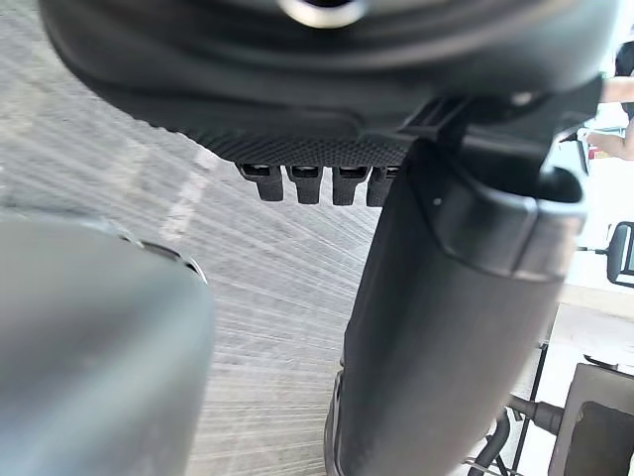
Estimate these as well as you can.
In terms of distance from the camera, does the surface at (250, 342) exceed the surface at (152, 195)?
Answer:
yes
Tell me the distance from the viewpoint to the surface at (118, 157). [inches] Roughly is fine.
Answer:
20 inches
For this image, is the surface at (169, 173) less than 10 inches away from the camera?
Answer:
no
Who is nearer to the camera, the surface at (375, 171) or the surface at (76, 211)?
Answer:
the surface at (375, 171)
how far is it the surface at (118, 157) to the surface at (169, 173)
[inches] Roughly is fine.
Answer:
3 inches
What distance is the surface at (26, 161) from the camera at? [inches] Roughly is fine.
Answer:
16 inches
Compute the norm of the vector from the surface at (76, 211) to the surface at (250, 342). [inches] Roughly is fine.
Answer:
17 inches
